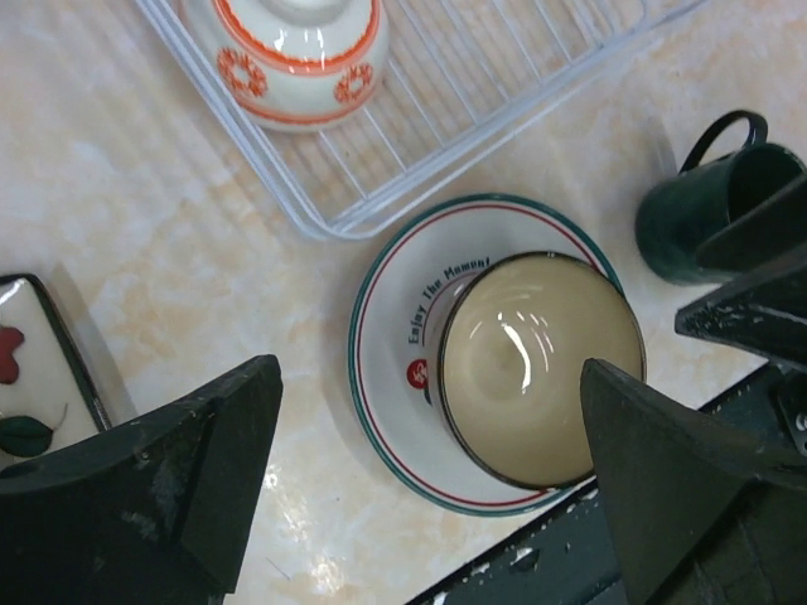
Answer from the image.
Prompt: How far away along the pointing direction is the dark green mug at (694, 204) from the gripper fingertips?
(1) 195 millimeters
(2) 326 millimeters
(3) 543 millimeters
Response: 1

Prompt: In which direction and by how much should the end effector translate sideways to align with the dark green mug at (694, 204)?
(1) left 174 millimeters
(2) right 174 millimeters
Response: 2

